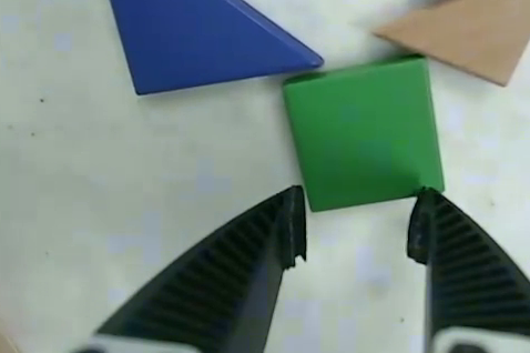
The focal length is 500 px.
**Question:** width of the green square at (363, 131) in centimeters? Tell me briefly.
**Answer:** Best guess: 3.5 cm.

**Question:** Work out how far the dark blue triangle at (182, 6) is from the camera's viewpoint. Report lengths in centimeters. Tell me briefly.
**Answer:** Estimated at 11.6 cm.

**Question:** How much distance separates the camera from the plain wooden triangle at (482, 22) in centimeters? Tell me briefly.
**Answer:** Around 11.3 cm.

